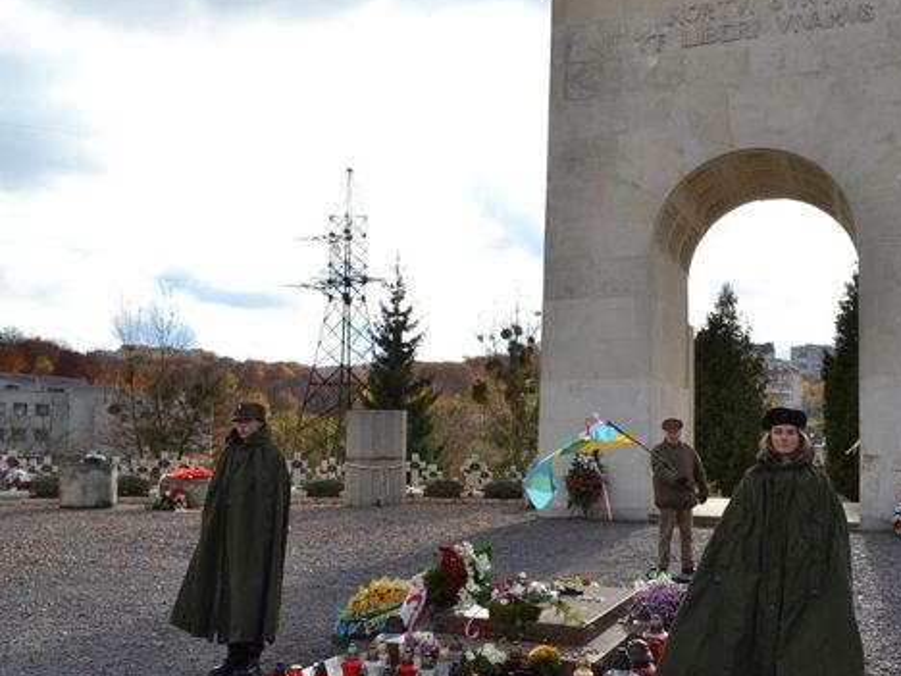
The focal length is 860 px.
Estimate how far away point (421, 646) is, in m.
5.527
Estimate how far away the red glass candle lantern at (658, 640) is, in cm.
619.9
